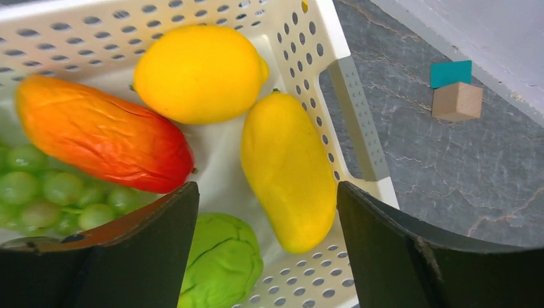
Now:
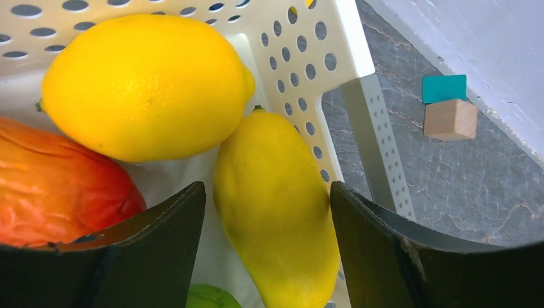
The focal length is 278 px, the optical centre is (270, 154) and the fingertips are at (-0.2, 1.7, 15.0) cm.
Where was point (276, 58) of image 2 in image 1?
[287, 51]
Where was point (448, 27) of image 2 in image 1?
[456, 19]
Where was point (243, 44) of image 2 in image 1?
[265, 42]
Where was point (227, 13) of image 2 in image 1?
[250, 20]
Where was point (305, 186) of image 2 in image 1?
[306, 150]
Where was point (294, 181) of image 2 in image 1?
[297, 146]
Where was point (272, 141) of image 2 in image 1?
[281, 116]
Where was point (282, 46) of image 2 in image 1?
[290, 41]
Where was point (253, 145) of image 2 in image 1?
[267, 119]
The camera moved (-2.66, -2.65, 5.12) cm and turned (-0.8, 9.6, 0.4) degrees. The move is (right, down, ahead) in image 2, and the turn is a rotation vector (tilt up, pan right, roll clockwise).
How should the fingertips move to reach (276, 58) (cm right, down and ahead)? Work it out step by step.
Match in image 1: (287, 51)
Lens distortion: small
Without the rotation = (287, 51) rotated by (0.8, -9.6, -0.4) degrees = (240, 46)
Disparity in x = 240 - 276 = -36 px
Pixels from centre = 240 - 270 = -30 px
Depth = (focal length * move right - pixels from centre * move ahead) / disparity = (278 * (-2.66) - (-30) * 5.12) / (-36) = (-739.48 - (-153.6)) / (-36) = -585.88 / (-36) = 16.3 cm
Right of the camera = (x - centre x) * depth / focal length = (276 - 270) * 16.3 / 278 = 0.4 cm
Down from the camera = (y - centre y) * depth / focal length = (58 - 154) * 16.3 / 278 = -5.6 cm
Offset = (right, down, depth) - fingertips = (0.4, -5.6, 16.3) - (-0.2, 1.7, 15.0) = (0.6, -7.3, 1.3) cm
Between the fingers? no
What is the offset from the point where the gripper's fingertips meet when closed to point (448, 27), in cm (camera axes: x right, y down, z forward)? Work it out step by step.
Match in image 1: (456, 19)
Lens distortion: small
Without the rotation = (456, 19) rotated by (0.8, -9.6, -0.4) degrees = (395, 25)
Disparity in x = 395 - 448 = -53 px
Pixels from centre = 395 - 270 = 125 px
Depth = (focal length * move right - pixels from centre * move ahead) / disparity = (278 * (-2.66) - 125 * 5.12) / (-53) = (-739.48 - 640) / (-53) = -1379.48 / (-53) = 26.0 cm
Right of the camera ≈ 16.9 cm
Down from the camera ≈ -12.0 cm
Offset = (right, down, depth) - fingertips = (16.9, -12.0, 26.0) - (-0.2, 1.7, 15.0) = (17.1, -13.7, 11.0) cm
Between the fingers? no
